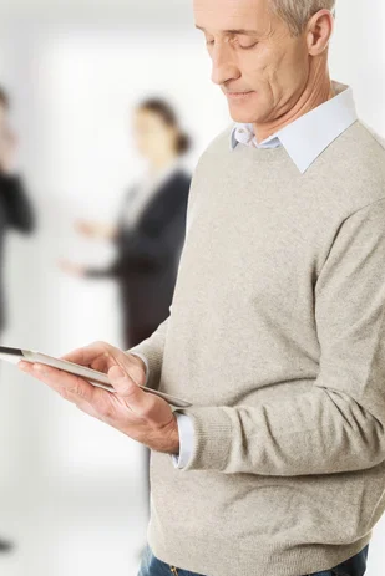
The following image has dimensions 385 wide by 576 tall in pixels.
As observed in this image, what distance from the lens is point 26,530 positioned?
354 centimetres

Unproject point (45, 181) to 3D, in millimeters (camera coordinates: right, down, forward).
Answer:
(-543, -396, 3679)

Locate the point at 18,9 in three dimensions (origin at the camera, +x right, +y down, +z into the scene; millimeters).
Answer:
(-626, -1002, 3569)

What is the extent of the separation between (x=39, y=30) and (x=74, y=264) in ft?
2.82

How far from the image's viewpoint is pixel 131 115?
11.9ft

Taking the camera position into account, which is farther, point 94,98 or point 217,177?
point 94,98

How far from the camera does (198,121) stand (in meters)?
3.64

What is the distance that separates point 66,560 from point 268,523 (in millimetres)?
2310

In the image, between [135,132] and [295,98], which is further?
[135,132]

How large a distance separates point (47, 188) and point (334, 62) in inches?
44.9

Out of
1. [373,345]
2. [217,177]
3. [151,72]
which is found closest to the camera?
[373,345]

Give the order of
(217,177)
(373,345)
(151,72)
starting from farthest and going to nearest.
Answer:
1. (151,72)
2. (217,177)
3. (373,345)

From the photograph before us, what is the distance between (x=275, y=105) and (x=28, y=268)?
2550 mm

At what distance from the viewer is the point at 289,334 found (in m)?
1.20

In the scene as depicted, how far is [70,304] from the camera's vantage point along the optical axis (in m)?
3.70

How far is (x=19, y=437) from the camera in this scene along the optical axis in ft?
12.1

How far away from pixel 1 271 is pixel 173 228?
2.18 ft

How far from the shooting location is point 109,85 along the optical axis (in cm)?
361

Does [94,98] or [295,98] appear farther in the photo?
[94,98]

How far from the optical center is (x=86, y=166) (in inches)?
144

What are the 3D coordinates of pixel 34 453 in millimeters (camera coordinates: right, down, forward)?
(-582, 610, 3684)

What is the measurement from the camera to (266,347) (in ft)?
3.94

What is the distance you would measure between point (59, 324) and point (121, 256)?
1.12ft
